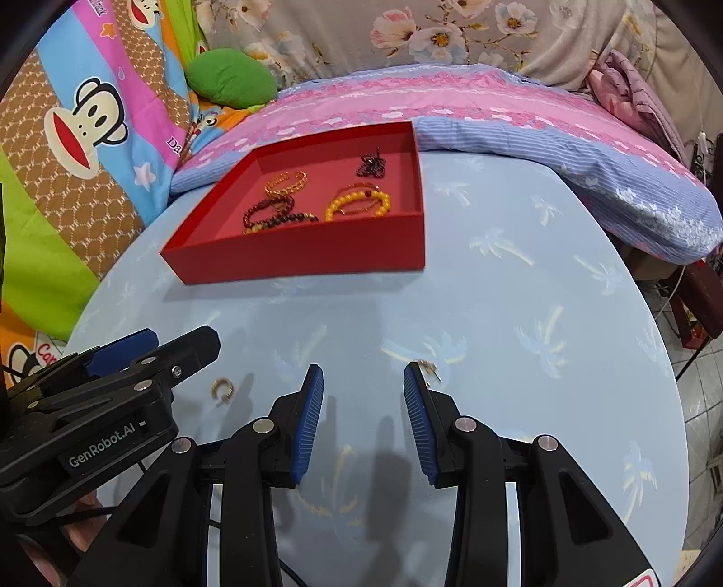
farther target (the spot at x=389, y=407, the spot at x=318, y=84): the spot at x=318, y=84
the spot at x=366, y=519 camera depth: 11.1 centimetres
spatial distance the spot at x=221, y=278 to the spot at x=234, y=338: 7.1 centimetres
